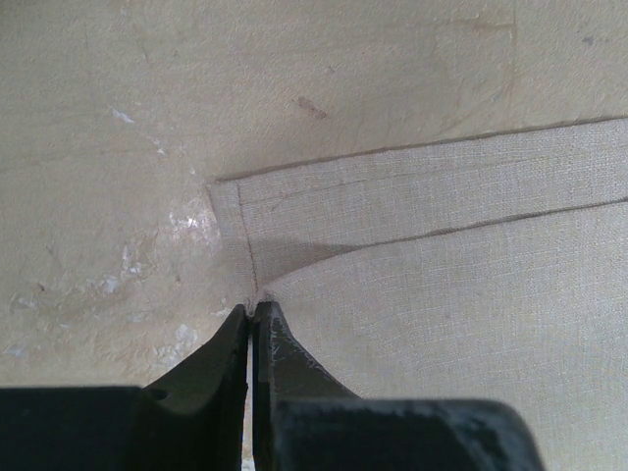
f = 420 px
**camera to the point at 542,162 distance pls
Use mm. No need to be exact.**
172

**From this vantage point, how far off is the point at 385,100? Use mm. No need to be exact.**
163

**How far is the point at 564,152 from where the picture was taken? Use mm. No need to be exact.**
171

**From where this photo was taken, how far away is the point at 22,284? Use mm. No need to be exact.**
169

**the depth at the point at 365,304? Use mm. No need to be exact.**
180

**How far is the point at 340,149 from where the picture was taken? Use mm. No need to be exact.**
166

